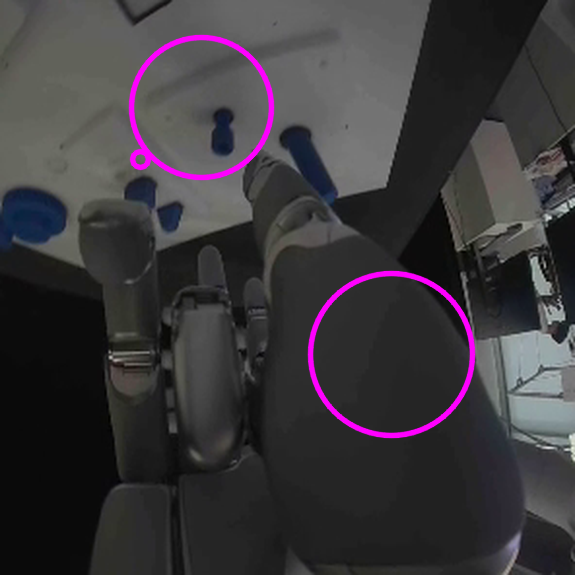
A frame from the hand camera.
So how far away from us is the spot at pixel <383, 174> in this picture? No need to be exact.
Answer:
Estimated at 24 centimeters.
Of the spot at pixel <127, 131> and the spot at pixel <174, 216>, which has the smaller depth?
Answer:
That's the spot at pixel <127, 131>.
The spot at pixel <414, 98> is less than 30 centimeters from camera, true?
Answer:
Yes
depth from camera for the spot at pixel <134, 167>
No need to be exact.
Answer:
Roughly 16 centimeters from the viewpoint.
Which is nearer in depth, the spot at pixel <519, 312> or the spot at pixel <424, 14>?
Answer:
That would be the spot at pixel <424, 14>.
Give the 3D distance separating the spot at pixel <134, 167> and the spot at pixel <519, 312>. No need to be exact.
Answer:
Best guess: 178 centimeters.
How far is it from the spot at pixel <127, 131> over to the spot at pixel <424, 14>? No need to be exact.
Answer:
Approximately 18 centimeters.
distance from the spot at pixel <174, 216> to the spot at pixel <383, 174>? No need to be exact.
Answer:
Around 20 centimeters.
